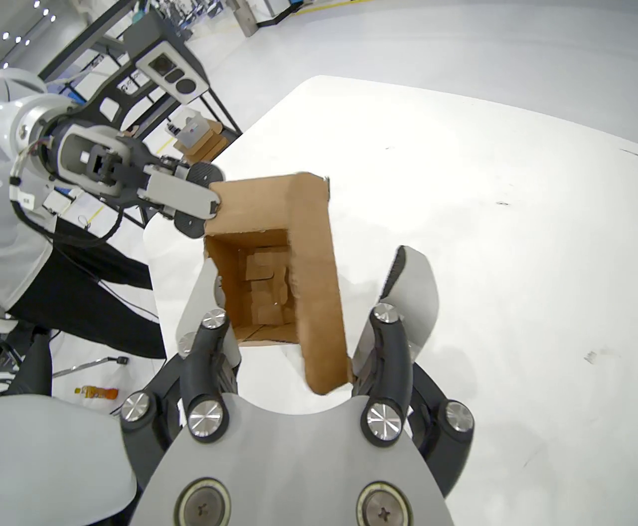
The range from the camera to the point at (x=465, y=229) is 247 mm.
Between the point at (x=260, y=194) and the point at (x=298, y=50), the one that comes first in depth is the point at (x=260, y=194).
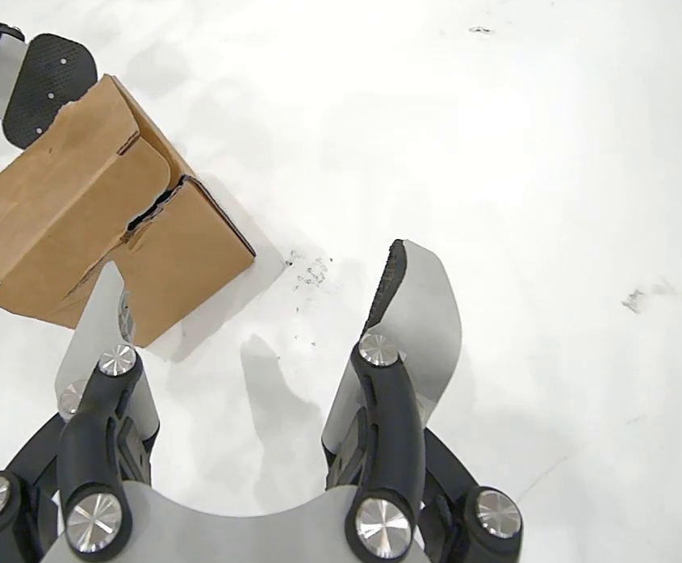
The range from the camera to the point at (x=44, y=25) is 301 mm.
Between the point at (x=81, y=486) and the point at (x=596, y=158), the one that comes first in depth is the point at (x=81, y=486).
